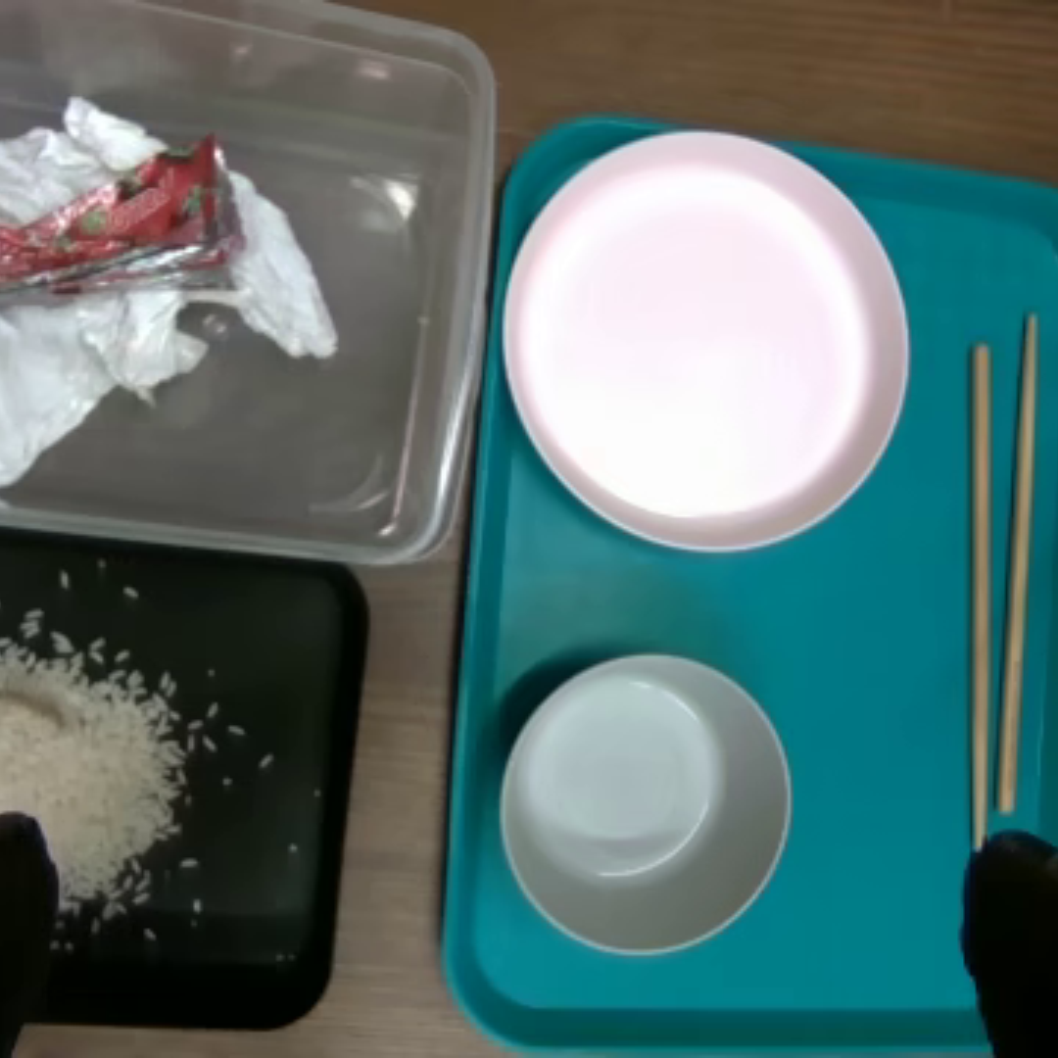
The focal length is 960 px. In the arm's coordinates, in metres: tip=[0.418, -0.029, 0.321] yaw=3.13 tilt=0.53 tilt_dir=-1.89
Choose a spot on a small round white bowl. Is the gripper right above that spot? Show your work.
Small round white bowl: at (645, 806)
Going straight down, the gripper lands at: (380, 643)
Error right in the picture ≈ 0.120 m
Error up in the picture ≈ -0.073 m
Picture right, in the arm's axes = (cos(yaw), sin(yaw)) = (cos(3.13), sin(3.13)) = (-1.000, 0.012)
Picture up, in the arm's axes = (-sin(yaw), cos(yaw)) = (-0.012, -1.000)
Move = error right × picture right + error up × picture up = 0.120 × (-1.000, 0.012) + (-0.073) × (-0.012, -1.000) = (-0.119, 0.074) m
New position = tip + move = (0.418, -0.029) + (-0.119, 0.074) = (0.299, 0.045) m
Length of the move = √((-0.119)² + 0.074²) = 0.140 m
Lined up (within 0.02 m)? 0.140 ≥ 0.02, so no
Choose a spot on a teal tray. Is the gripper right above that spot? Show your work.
Teal tray: at (827, 615)
Going straight down, the gripper lands at: (380, 643)
Error right in the picture ≈ 0.208 m
Error up in the picture ≈ 0.013 m
Picture right, in the arm's axes = (cos(yaw), sin(yaw)) = (cos(3.13), sin(3.13)) = (-1.000, 0.012)
Picture up, in the arm's axes = (-sin(yaw), cos(yaw)) = (-0.012, -1.000)
Move = error right × picture right + error up × picture up = 0.208 × (-1.000, 0.012) + 0.013 × (-0.012, -1.000) = (-0.208, -0.011) m
New position = tip + move = (0.418, -0.029) + (-0.208, -0.011) = (0.210, -0.040) m
Length of the move = √((-0.208)² + (-0.011)²) = 0.208 m
Lined up (within 0.02 m)? 0.208 ≥ 0.02, so no
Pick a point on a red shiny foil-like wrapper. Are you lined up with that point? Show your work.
Red shiny foil-like wrapper: at (148, 233)
Going straight down, the gripper lands at: (380, 643)
Error right in the picture ≈ -0.092 m
Error up in the picture ≈ 0.159 m
Picture right, in the arm's axes = (cos(yaw), sin(yaw)) = (cos(3.13), sin(3.13)) = (-1.000, 0.012)
Picture up, in the arm's axes = (-sin(yaw), cos(yaw)) = (-0.012, -1.000)
Move = error right × picture right + error up × picture up = -0.092 × (-1.000, 0.012) + 0.159 × (-0.012, -1.000) = (0.090, -0.160) m
New position = tip + move = (0.418, -0.029) + (0.090, -0.160) = (0.508, -0.189) m
Length of the move = √(0.090² + (-0.160)²) = 0.184 m
Lined up (within 0.02 m)? 0.184 ≥ 0.02, so no
